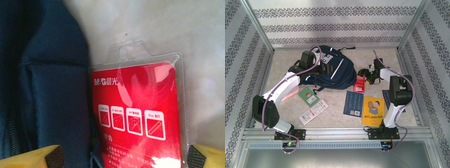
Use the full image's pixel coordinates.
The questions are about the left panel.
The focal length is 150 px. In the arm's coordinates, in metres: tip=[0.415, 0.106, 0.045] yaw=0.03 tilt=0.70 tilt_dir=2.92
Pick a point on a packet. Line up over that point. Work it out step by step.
Packet: pixel (140, 128)
Going straight down, the gripper lands at: (142, 139)
Offset right in the picture ≈ -0.002 m
Offset up in the picture ≈ 0.008 m
Picture right, in the arm's axes = (cos(yaw), sin(yaw)) = (cos(0.03), sin(0.03)) = (1.000, 0.030)
Picture up, in the arm's axes = (-sin(yaw), cos(yaw)) = (-0.030, 1.000)
Move = offset right × picture right + offset up × picture up = -0.002 × (1.000, 0.030) + 0.008 × (-0.030, 1.000) = (-0.002, 0.008) m
Target = tip + move = (0.415, 0.106) + (-0.002, 0.008) = (0.413, 0.114) m
Length of the move = √((-0.002)² + 0.008²) = 0.008 m
Already lined up (within 0.02 m)? 0.008 < 0.02, so yes
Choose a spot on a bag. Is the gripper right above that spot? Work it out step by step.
Bag: pixel (47, 97)
Going straight down, the gripper lands at: (142, 139)
Offset right in the picture ≈ -0.050 m
Offset up in the picture ≈ 0.031 m
Picture right, in the arm's axes = (cos(yaw), sin(yaw)) = (cos(0.03), sin(0.03)) = (1.000, 0.030)
Picture up, in the arm's axes = (-sin(yaw), cos(yaw)) = (-0.030, 1.000)
Move = offset right × picture right + offset up × picture up = -0.050 × (1.000, 0.030) + 0.031 × (-0.030, 1.000) = (-0.051, 0.029) m
Target = tip + move = (0.415, 0.106) + (-0.051, 0.029) = (0.364, 0.135) m
Length of the move = √((-0.051)² + 0.029²) = 0.059 m
Lined up (within 0.02 m)? 0.059 ≥ 0.02, so no
